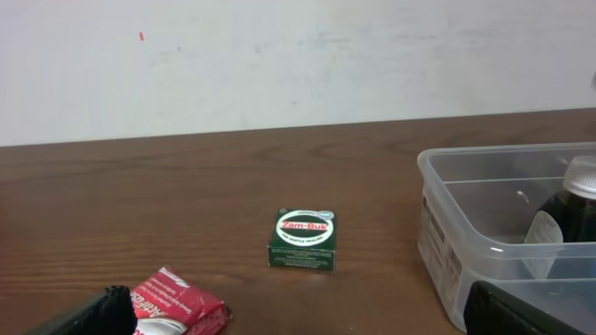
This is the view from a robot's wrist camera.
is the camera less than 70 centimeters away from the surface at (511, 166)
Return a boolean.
True
